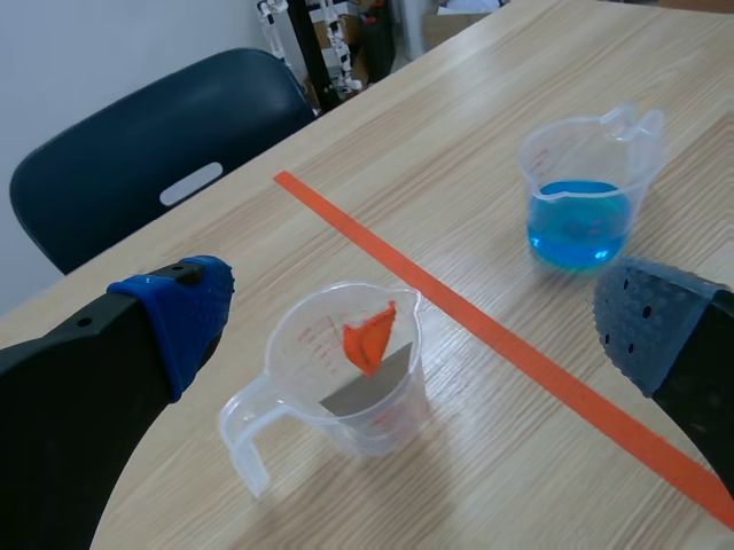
How far into the scene is the spot at pixel [561, 38], counting from the camera? In cm, please. Return JSON.
=> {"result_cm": 62.0}
How far into the scene is the spot at pixel [196, 210], counting from the camera? In cm, please. Return JSON.
=> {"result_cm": 54.9}
How far into the scene is the spot at pixel [538, 368], counting from the camera? In cm, please. Return JSON.
=> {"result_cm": 31.3}
How far into the scene is the spot at pixel [702, 298], counting from the camera? In cm, please. Return JSON.
=> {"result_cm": 7.7}
How far into the scene is the spot at pixel [635, 162], counting from the camera? In cm, please. Return JSON.
=> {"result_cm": 32.8}
How far into the scene is the spot at pixel [154, 57], counting from the camera? In cm, please. Return JSON.
=> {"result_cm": 130.1}
